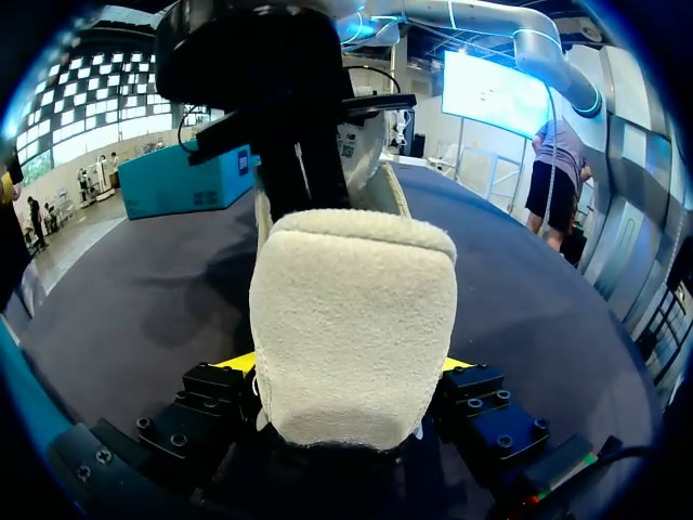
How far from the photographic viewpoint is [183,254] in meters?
0.24

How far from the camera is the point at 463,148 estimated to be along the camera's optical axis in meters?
2.82

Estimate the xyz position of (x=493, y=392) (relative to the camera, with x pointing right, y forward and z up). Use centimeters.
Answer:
(4.9, 5.6, -4.2)

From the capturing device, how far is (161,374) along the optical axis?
0.363 feet

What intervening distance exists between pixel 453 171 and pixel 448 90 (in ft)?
5.77

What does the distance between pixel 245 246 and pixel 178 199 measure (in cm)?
24.8

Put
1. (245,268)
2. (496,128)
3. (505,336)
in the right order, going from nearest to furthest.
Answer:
(505,336) < (245,268) < (496,128)

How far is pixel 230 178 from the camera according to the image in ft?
1.23

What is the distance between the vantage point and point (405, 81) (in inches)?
163.83

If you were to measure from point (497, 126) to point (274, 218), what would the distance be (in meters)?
2.16

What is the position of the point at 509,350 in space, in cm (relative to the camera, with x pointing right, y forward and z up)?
(13.7, 14.4, -7.1)

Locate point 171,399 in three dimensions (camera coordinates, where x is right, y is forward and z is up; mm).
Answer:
(-113, 98, -87)

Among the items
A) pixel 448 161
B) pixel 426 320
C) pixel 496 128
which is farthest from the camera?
pixel 448 161

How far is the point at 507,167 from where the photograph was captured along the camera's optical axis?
2.42m

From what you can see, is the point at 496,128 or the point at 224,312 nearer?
the point at 224,312

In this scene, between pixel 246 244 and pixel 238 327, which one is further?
pixel 246 244

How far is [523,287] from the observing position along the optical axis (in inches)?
8.54

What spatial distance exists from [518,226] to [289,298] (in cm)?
54.0

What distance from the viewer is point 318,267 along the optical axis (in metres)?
0.05

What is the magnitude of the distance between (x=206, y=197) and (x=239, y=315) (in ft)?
0.99

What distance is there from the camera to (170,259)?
0.23m

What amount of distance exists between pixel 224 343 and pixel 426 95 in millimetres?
5952
